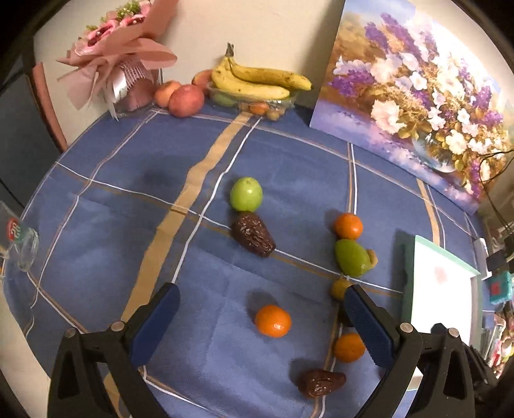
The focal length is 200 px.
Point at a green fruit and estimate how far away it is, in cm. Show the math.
Pixel: (246, 194)
Edge pixels: (229, 194), (263, 195)
Span in the image = sqrt((263 - 229)^2 + (195 - 194)^2) = 34 px
Real span: about 3.9 cm
Depth = focal length * real span / span in the image = 200 * 3.9 / 34 = 22.9 cm
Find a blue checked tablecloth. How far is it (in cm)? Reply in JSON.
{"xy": [96, 224], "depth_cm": 21.1}
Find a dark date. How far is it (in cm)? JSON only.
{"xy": [253, 235], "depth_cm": 21.2}
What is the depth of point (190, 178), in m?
0.264
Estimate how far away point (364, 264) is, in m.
0.204
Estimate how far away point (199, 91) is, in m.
0.321
